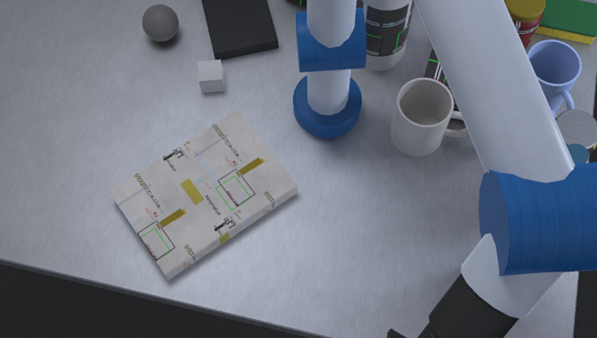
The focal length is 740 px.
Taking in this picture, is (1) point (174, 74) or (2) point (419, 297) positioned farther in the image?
(1) point (174, 74)

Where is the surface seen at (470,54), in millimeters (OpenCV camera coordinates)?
(123, -82, 529)

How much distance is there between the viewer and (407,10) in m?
1.029

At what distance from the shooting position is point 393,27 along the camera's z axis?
104.9 cm

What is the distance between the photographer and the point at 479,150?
54.3 centimetres

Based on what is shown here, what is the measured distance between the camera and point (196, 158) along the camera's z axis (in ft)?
3.487

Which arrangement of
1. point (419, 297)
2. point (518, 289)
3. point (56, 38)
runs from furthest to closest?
point (56, 38), point (419, 297), point (518, 289)

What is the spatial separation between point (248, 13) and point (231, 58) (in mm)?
78

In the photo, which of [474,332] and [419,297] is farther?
[419,297]

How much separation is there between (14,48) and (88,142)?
0.216 metres

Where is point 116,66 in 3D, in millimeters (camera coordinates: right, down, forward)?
(-285, -160, 1161)

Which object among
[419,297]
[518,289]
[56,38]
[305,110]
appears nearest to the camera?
[518,289]

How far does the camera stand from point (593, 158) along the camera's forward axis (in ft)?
6.346

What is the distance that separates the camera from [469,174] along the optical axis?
1078 mm

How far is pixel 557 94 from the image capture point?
40.92 inches

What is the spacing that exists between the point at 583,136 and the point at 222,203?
0.494 meters

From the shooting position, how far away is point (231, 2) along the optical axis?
1.182 meters

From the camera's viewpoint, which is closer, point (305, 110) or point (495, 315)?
point (495, 315)

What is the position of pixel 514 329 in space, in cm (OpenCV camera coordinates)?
(28.7, 21.3, 98.5)

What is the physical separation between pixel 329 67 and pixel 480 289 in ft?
1.545

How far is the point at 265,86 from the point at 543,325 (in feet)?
1.733

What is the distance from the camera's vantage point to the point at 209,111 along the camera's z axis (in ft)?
3.694
